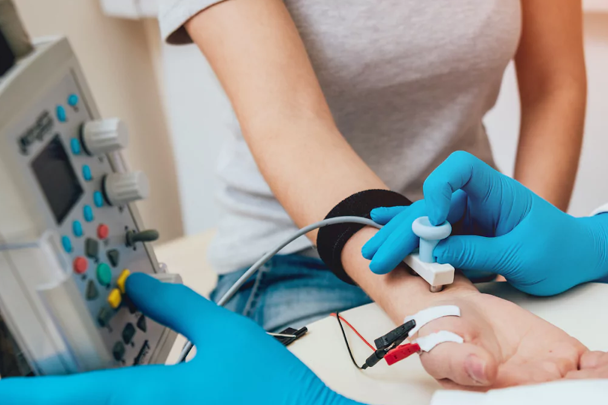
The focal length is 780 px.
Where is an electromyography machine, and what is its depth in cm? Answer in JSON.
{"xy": [48, 212], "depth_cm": 39.1}
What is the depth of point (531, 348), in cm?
50.4
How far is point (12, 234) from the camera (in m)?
0.373
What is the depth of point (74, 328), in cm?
41.2
